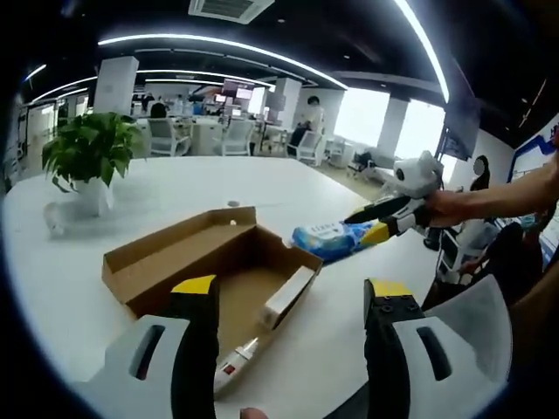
Using depth, how far is the brown cardboard shoe box at <175, 253> from the round white table at <288, 188>? Answer in a sentence.

The distance is about 601 millimeters.

What is the true 3D distance from the spot at <200, 56> to the spot at <268, 335>? Answer in a sentence.

I'd say 6315 millimeters.

Of the spot at <200, 56> and the round white table at <288, 188>, which is a longer way from the camera? Answer in a sentence.

It's the spot at <200, 56>.

If you measured from the camera, would the brown cardboard shoe box at <175, 253> or the spot at <398, 150> be closer? Tell me briefly.

The brown cardboard shoe box at <175, 253>.

How far is the spot at <293, 75> from where the picture was taken? Tell me briefly.

Close to 5361 millimeters.

